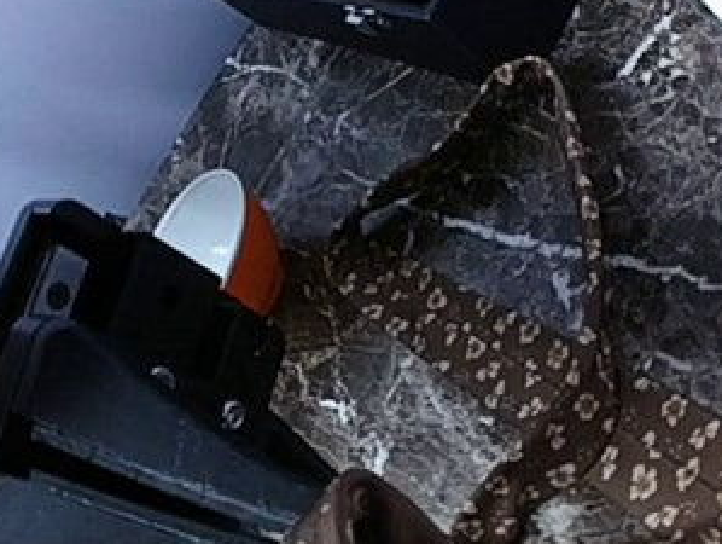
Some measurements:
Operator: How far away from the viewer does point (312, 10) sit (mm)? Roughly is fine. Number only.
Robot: 487
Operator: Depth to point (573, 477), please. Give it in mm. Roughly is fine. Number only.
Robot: 304
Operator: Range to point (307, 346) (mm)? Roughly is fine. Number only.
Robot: 469
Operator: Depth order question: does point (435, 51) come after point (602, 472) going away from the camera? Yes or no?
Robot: Yes.
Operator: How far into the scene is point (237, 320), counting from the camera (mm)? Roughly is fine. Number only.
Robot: 189
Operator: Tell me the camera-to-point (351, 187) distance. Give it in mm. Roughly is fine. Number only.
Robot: 495
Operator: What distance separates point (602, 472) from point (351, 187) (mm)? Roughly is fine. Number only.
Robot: 254
